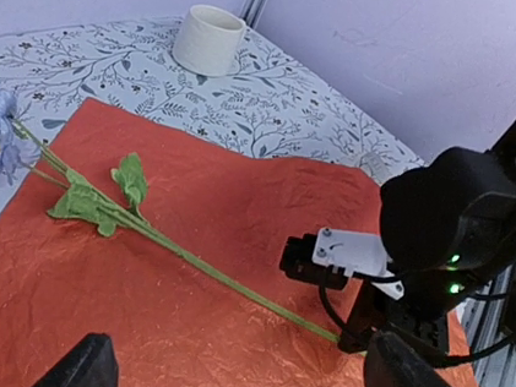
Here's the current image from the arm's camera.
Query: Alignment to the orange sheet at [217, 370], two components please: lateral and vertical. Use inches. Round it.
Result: 1 inch to the left and 8 inches down
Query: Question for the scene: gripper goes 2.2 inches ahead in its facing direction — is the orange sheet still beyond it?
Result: yes
